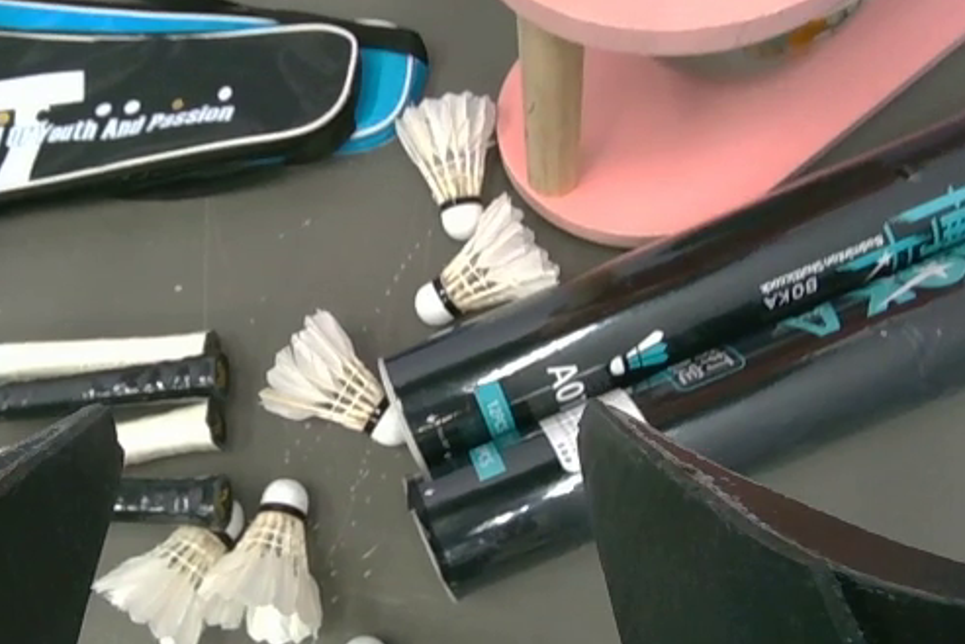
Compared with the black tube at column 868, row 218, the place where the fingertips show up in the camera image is lower.
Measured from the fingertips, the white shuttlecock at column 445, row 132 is 350 mm away.
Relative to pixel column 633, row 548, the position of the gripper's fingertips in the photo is higher.
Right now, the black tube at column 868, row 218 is 352 mm from the gripper tips.
